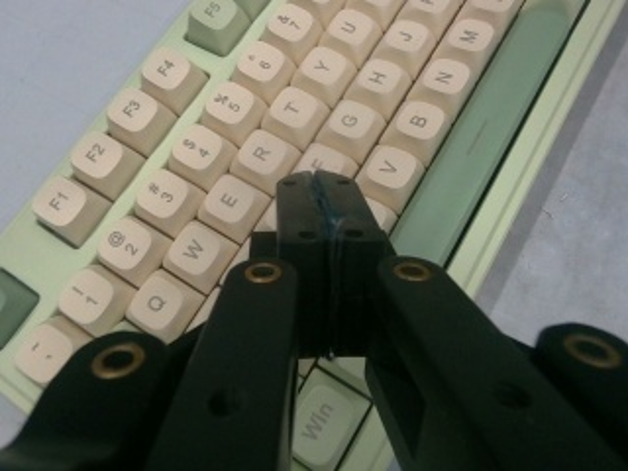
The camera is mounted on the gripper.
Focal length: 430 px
Operator: What is the depth value of the spot at pixel <413, 269>?
(1) 5.1 cm
(2) 12.9 cm
(3) 8.1 cm
(4) 3.2 cm
Robot: 3
Operator: Tell me the distance from the camera to the spot at pixel <140, 307>.
(1) 23.7 cm
(2) 12.1 cm
(3) 6.2 cm
Robot: 2
Operator: Range to the spot at pixel <57, 281>?
(1) 6.4 cm
(2) 13.0 cm
Robot: 2
